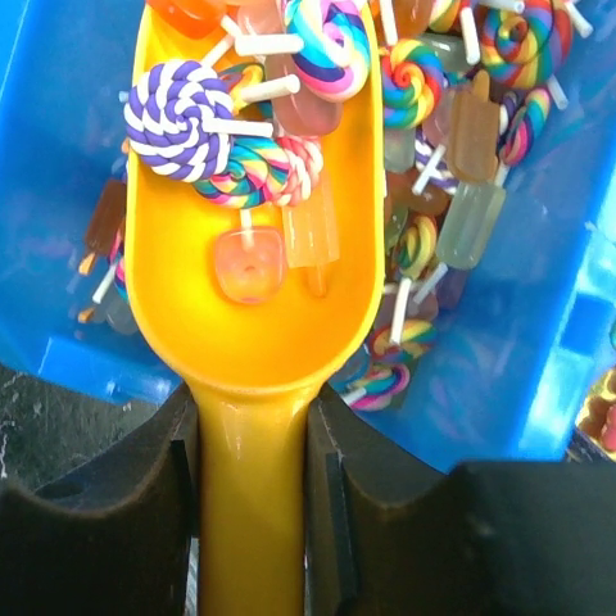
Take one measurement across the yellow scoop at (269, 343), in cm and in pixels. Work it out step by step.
True span ~ 4.5 cm
Edges: (149, 343), (358, 343)
Apparent span = 358 - 149 = 209 px
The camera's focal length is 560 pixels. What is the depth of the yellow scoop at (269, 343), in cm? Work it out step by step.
Distance = focal length * true span / apparent span = 560 * 4.5 / 209 = 12.1 cm
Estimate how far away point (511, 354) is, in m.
0.13
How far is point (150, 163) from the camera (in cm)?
12.7
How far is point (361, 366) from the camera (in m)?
0.20
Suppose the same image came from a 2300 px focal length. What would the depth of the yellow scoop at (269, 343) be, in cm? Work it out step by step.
Distance = focal length * true span / apparent span = 2300 * 4.5 / 209 = 49.5 cm
